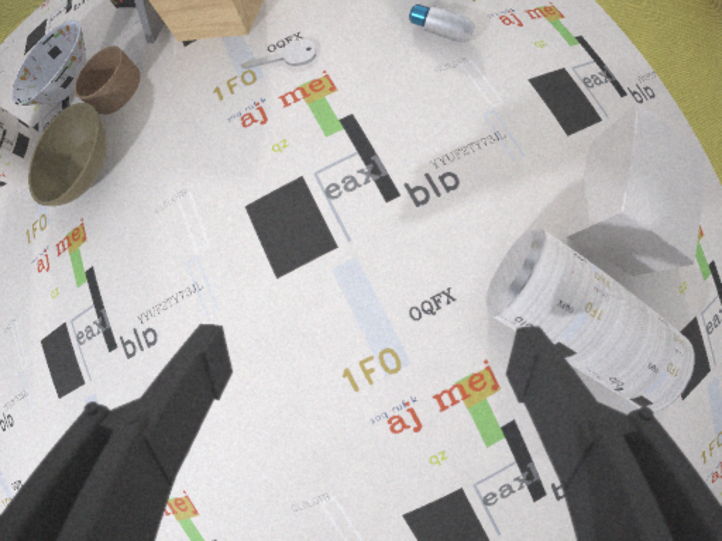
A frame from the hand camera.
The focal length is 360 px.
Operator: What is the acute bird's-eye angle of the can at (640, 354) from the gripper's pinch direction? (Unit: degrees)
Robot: about 30°
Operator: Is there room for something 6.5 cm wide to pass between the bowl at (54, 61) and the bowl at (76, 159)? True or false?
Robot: false
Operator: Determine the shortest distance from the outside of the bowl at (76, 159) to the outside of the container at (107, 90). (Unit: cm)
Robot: about 0.5 cm
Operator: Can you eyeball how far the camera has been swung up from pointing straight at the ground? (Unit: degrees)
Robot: about 7°
